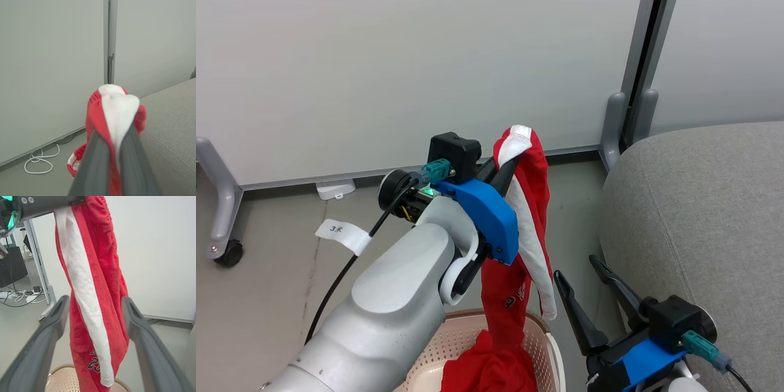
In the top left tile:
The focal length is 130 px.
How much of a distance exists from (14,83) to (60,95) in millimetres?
197

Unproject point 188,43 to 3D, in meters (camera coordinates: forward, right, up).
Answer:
(0.992, 0.755, 0.457)

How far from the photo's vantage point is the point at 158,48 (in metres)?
0.852

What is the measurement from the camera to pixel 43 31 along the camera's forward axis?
0.523 m

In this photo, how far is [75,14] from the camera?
21.45 inches

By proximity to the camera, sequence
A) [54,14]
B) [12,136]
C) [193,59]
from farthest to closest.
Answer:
[193,59]
[12,136]
[54,14]

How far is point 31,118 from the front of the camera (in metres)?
0.659

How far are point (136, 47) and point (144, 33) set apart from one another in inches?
3.63

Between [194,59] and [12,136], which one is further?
[194,59]

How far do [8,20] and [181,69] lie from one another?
4.134 feet

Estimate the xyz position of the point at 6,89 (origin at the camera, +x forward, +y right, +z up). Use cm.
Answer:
(55.8, -35.0, 3.1)

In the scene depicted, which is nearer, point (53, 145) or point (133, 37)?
point (133, 37)

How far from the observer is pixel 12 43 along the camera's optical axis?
498mm

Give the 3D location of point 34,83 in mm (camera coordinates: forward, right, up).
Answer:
(596, -263, 63)

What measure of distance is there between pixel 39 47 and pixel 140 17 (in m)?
0.533

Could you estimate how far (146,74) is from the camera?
0.923 meters

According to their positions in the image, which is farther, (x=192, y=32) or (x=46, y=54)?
(x=192, y=32)

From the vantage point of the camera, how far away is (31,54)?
21.37 inches

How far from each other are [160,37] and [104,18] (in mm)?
441

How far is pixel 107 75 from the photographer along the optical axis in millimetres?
771

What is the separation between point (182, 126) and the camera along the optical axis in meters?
0.411

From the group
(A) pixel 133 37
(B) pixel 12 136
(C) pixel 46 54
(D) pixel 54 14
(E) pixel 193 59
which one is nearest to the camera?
(D) pixel 54 14

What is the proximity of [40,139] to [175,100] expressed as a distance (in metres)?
0.691
